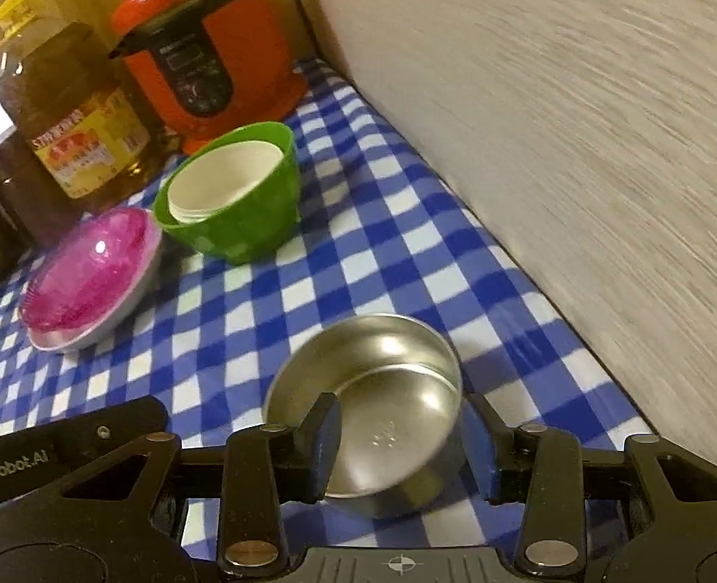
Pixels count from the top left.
Q1. Where along the depth axis is the spot at (694, 187), counting from the camera (cm)?
A1. 13.2 centimetres

Q2. What distance separates the spot at (109, 332) from the camera (cm)?
A2. 48.6 centimetres

Q3. Less than 150 centimetres between the lens and the spot at (148, 85)?
A3. Yes

Q4. Determine whether the spot at (433, 68) is located at a distance greater than 10 centimetres from the camera.
A4. Yes

Q5. Looking at this photo, what's the depth of the spot at (324, 184) (cm)?
A5. 51.0 centimetres

Q6. Find the depth of the spot at (416, 402). [cm]
A6. 30.3 centimetres

Q7. The spot at (416, 402) and the spot at (554, 510): distance (cm)?
A7. 24.0 centimetres

